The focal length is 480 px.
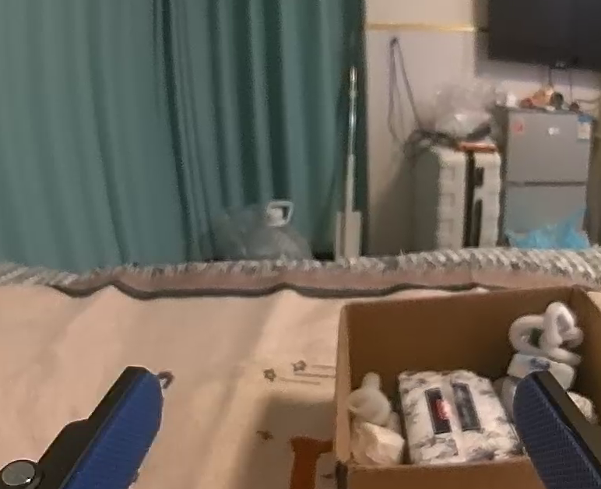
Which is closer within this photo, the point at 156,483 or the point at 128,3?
the point at 156,483

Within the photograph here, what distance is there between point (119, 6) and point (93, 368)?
60.98 inches

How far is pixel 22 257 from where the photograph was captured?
1.098 m

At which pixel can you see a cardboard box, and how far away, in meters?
[494, 488], 0.229 meters

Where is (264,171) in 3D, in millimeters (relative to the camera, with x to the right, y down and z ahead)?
(-174, -345, 2264)

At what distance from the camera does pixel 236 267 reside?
2.182 feet

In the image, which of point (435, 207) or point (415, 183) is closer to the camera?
point (435, 207)

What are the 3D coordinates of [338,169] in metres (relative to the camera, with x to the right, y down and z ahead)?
(0.175, -0.351, 2.225)

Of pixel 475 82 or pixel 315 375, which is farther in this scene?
pixel 475 82

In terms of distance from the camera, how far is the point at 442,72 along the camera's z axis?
6.605 feet

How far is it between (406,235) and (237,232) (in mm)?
802

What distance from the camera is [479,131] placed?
176.7 centimetres

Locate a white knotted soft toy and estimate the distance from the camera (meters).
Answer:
[546, 332], 0.343 meters

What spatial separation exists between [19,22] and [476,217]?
170.6 cm

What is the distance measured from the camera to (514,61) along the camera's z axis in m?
1.920

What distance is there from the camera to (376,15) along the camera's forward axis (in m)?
1.978

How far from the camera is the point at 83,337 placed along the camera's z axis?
52.2 centimetres

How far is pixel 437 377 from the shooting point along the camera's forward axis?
37.1 centimetres

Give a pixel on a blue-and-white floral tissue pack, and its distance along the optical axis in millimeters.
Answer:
[455, 414], 328 millimeters

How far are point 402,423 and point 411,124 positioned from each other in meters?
1.930
